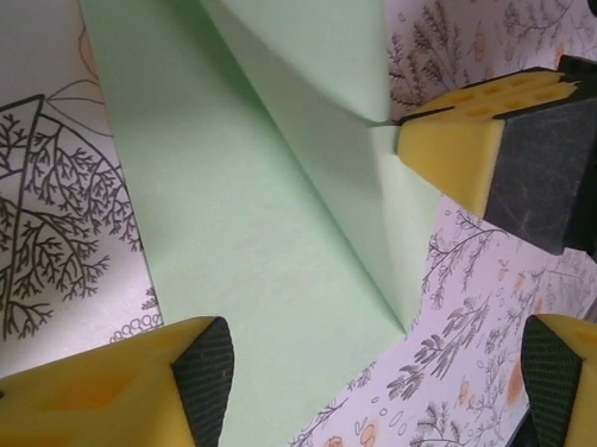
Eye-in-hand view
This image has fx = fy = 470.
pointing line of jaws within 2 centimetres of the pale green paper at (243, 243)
no
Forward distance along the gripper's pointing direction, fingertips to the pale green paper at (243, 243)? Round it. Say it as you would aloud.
four centimetres
